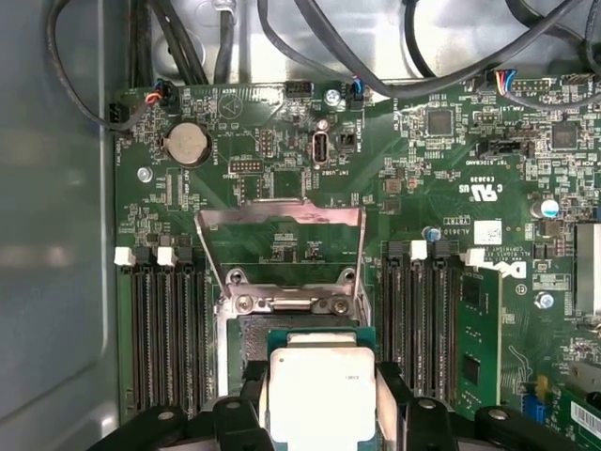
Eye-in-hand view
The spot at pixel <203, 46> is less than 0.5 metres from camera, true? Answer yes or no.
Yes

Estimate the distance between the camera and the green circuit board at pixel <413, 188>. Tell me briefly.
0.179 metres from the camera.

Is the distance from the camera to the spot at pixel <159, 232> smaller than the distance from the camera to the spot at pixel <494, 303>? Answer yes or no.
No

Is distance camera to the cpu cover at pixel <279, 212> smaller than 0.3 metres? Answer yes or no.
Yes

